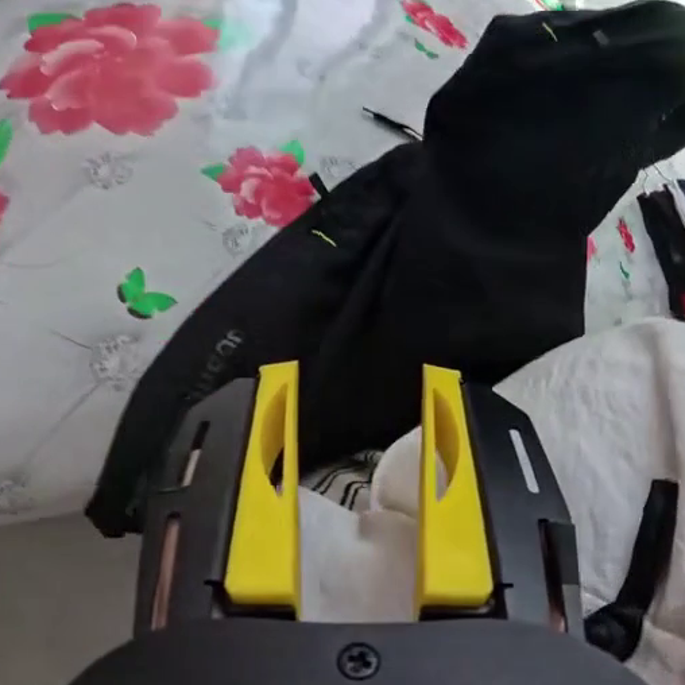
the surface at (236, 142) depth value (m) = 0.251
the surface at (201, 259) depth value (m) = 0.219
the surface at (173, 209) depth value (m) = 0.219
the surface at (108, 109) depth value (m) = 0.213
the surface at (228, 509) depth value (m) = 0.072
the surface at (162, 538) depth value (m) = 0.067
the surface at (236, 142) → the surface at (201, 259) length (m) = 0.100
